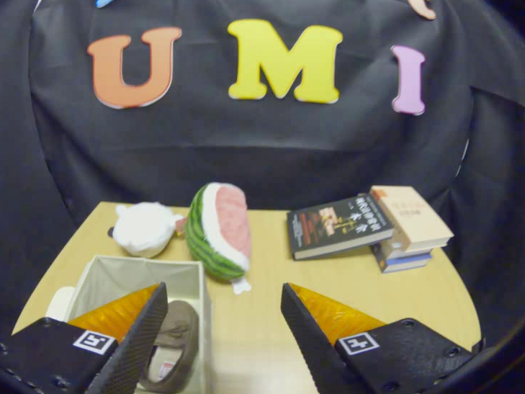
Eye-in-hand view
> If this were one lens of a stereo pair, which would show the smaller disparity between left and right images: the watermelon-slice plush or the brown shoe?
the watermelon-slice plush
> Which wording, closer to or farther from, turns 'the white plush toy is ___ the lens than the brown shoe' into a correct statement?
farther from
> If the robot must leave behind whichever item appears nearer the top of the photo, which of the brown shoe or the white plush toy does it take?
the brown shoe
